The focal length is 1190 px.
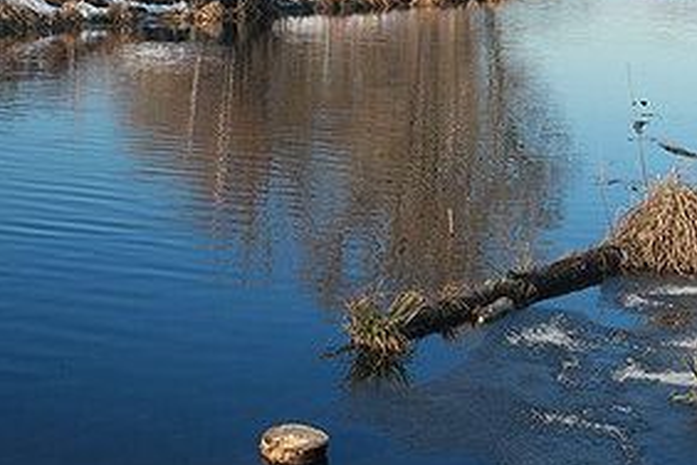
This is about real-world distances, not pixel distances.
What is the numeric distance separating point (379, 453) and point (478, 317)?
8.61 ft

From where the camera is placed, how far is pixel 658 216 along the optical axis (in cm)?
1152

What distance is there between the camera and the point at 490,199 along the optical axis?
1398 cm

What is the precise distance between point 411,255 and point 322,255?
0.85 metres

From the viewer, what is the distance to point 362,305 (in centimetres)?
890

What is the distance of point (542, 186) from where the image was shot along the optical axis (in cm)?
1479

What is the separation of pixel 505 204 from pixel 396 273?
11.0 feet

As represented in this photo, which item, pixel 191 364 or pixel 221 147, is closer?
pixel 191 364

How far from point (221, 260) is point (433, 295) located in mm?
2126

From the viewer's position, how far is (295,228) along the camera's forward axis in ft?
39.8

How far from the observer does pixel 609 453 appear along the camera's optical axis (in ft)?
24.2

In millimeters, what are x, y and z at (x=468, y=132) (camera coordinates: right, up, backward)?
(1868, 1575, -18692)

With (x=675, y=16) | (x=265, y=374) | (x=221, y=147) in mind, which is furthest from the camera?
(x=675, y=16)

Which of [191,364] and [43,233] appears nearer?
[191,364]

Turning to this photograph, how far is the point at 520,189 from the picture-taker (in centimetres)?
1460

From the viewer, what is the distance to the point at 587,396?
8.21 meters

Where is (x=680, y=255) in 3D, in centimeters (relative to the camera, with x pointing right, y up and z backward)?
(312, -21, -1142)

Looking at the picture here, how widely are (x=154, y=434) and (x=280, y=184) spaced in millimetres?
7206

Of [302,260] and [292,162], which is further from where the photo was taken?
[292,162]

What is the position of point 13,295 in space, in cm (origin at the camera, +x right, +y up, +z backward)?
(-267, -50, -946)

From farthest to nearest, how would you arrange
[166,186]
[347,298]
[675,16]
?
1. [675,16]
2. [166,186]
3. [347,298]

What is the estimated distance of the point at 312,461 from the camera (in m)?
6.88

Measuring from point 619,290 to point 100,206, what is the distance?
539cm
